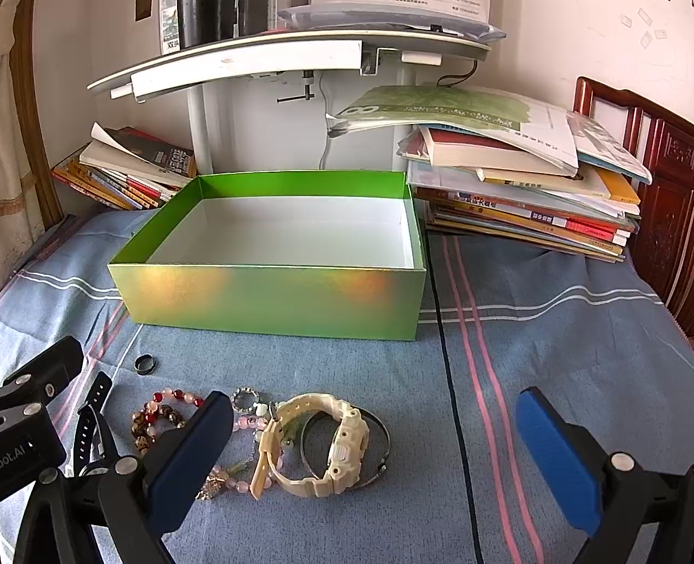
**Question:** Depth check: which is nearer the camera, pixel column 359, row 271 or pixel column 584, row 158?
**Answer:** pixel column 359, row 271

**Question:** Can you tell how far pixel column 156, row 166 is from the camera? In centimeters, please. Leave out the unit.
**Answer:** 47.3

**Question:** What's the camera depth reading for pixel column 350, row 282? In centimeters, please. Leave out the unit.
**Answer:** 24.0

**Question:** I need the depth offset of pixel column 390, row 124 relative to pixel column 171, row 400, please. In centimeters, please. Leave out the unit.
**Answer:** 7.5

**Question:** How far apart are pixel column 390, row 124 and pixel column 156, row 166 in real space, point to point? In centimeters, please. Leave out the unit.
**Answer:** 39.9

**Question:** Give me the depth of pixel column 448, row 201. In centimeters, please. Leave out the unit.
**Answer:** 41.6

